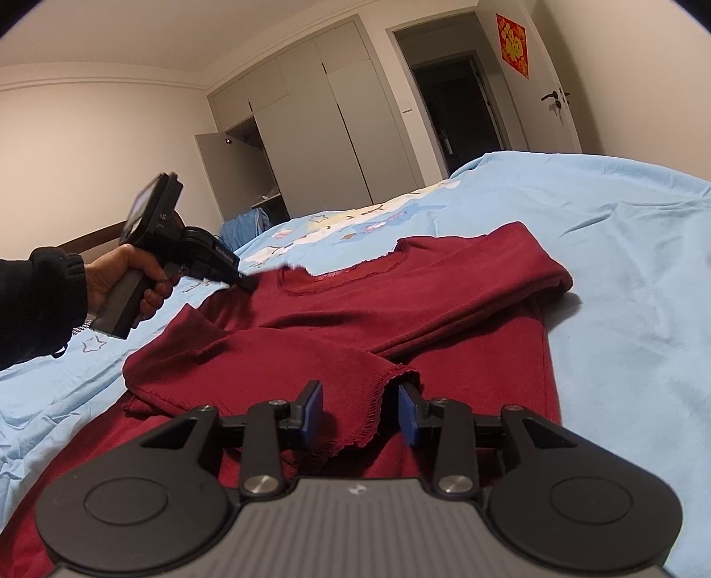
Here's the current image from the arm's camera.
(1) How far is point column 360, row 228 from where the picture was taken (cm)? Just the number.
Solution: 86.6
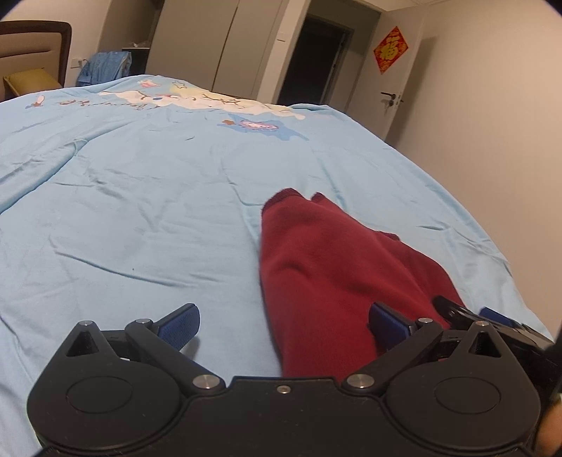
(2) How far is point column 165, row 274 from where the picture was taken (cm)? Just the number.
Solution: 19.0
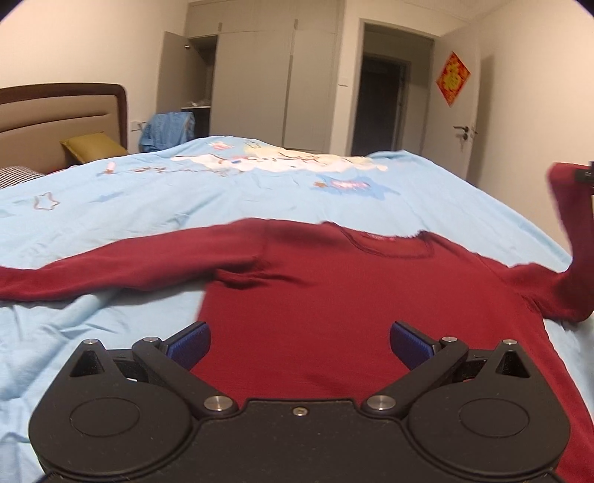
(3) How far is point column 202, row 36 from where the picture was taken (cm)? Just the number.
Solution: 227.1
